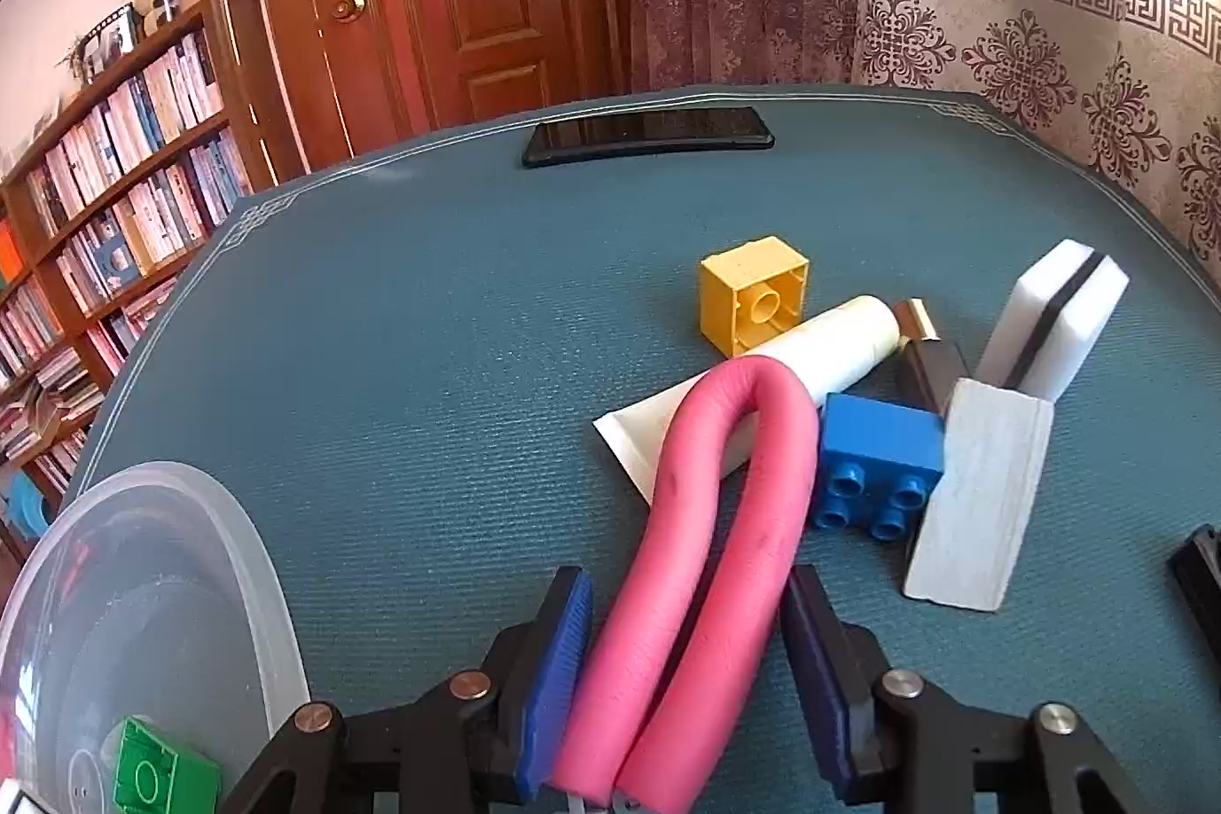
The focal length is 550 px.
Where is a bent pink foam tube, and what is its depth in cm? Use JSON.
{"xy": [667, 769], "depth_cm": 8.8}
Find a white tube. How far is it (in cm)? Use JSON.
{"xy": [839, 345], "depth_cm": 16.0}
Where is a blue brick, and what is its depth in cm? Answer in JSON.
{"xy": [879, 453], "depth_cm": 12.2}
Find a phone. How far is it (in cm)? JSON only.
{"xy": [667, 129], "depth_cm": 32.2}
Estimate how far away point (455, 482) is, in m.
0.159
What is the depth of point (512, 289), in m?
0.222
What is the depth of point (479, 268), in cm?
23.6
